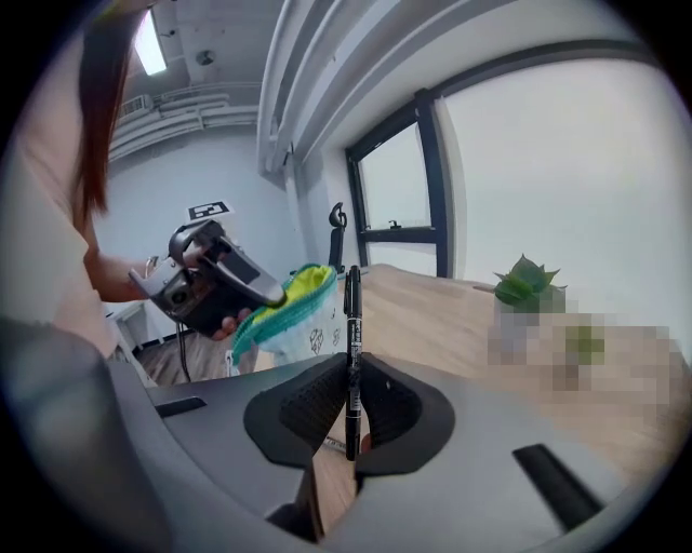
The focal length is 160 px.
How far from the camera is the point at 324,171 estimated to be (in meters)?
1.376

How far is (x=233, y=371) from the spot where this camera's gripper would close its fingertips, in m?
0.101

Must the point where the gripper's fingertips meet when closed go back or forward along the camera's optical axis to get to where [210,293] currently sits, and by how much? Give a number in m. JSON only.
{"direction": "forward", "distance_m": 0.051}

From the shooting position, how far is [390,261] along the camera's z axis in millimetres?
1425

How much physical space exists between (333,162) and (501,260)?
1.575m

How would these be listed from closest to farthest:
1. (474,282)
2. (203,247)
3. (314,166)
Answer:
(203,247) < (474,282) < (314,166)

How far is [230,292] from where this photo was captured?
0.161 m

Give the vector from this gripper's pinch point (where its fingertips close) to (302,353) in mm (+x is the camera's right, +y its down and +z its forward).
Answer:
(-40, 19, 33)

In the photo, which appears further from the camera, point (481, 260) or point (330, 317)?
point (481, 260)

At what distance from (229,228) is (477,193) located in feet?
3.433

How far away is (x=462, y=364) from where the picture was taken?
24.2 cm

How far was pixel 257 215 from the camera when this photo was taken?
200.1 centimetres

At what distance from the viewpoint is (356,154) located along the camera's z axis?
133.4cm

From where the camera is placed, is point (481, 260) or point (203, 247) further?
point (481, 260)

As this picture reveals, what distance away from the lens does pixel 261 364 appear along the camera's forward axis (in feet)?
1.042

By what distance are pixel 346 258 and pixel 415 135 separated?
121.2 cm

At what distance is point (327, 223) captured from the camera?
165.3cm

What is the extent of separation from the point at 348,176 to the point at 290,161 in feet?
2.962

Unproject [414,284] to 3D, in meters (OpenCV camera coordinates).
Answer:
(0.247, 0.036, 0.631)

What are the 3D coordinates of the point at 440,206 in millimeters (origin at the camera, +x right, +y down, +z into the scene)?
(491, -387, 814)

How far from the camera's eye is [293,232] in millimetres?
2251

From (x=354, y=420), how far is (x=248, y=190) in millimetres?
2619

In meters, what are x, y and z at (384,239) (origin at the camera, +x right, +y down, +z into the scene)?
(0.273, -0.317, 1.386)

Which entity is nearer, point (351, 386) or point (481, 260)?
point (351, 386)

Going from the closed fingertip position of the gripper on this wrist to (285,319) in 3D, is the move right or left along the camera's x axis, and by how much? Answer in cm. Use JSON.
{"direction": "left", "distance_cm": 4.7}

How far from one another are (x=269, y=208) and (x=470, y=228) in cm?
233.3

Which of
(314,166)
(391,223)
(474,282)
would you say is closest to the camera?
(474,282)
